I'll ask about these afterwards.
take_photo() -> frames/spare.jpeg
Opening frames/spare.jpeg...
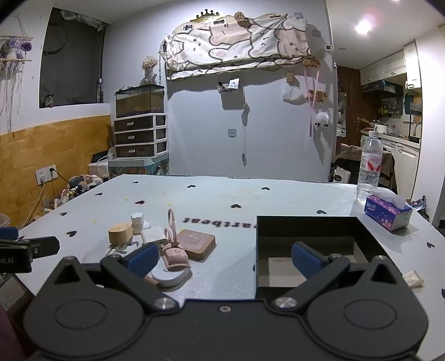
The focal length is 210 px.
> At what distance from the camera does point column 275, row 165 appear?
The camera is 1.290 m from point column 275, row 165.
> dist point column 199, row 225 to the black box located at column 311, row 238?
Estimated: 0.242 m.
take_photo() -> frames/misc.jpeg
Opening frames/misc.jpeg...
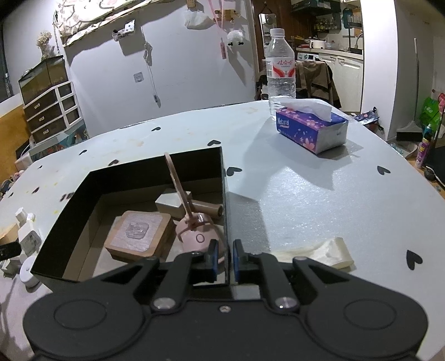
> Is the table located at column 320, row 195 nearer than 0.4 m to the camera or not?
yes
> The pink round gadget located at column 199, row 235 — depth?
Roughly 0.192 m from the viewpoint.
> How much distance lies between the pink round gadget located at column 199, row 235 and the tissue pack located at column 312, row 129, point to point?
Estimated: 0.242 m.
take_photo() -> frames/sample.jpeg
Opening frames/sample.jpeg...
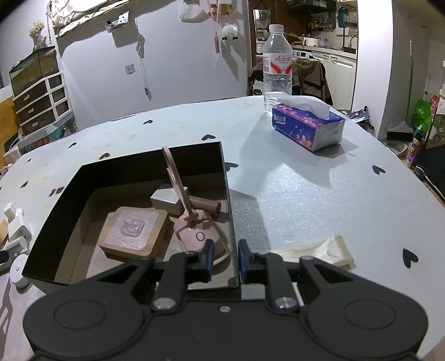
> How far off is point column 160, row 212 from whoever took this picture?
It's about 0.223 m away.
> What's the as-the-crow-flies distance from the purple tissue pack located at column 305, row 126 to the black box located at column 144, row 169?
About 0.253 m apart.
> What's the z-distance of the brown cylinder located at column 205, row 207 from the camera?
Around 0.223 m.
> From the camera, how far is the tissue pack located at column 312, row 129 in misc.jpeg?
Approximately 0.302 m.
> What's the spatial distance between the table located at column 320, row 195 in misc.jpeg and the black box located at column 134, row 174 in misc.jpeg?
It comes to 0.245 m.
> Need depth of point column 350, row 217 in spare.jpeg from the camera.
The depth is 0.326 m.
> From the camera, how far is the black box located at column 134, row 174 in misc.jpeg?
About 0.256 m.
